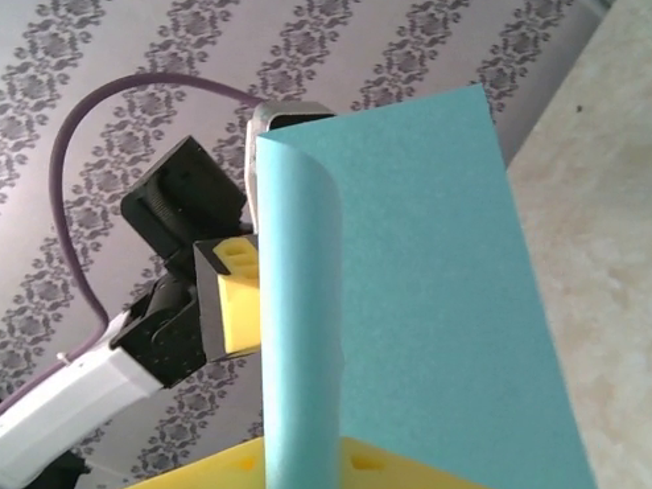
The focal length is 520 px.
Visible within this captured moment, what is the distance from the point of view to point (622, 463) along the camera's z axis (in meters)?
0.400

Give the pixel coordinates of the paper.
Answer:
(421, 325)

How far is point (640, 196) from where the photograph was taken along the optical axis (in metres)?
0.528

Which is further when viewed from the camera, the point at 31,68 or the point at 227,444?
the point at 227,444

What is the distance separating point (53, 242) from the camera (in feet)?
2.340

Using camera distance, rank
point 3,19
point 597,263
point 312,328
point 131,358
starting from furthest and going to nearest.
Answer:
point 3,19, point 597,263, point 131,358, point 312,328

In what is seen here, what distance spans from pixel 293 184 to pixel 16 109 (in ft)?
2.462

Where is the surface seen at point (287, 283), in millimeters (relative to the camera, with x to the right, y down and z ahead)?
(-5, 5, 64)

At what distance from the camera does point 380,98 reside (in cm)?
76.5

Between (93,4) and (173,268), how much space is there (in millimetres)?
500

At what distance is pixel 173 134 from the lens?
2.358ft

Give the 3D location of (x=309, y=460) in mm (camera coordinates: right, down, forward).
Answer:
(-2, 27, 63)

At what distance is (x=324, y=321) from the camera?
6.4 cm

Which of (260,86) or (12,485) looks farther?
(260,86)

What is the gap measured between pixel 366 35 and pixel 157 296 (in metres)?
0.529

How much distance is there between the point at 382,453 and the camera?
3.16 inches

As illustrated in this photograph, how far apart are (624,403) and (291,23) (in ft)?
1.970

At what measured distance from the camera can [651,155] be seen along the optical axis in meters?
0.544
